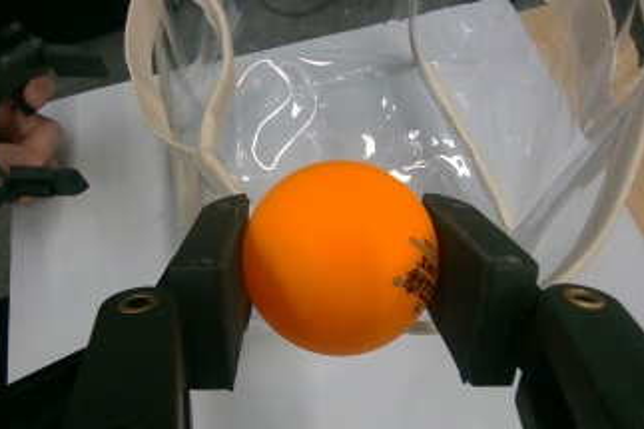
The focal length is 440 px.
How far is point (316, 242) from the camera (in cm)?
8.7
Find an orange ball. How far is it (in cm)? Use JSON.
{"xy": [337, 240], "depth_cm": 8.7}
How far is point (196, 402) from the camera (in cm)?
31.0
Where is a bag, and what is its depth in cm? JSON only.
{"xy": [491, 98], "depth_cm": 37.7}
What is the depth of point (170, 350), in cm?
6.3
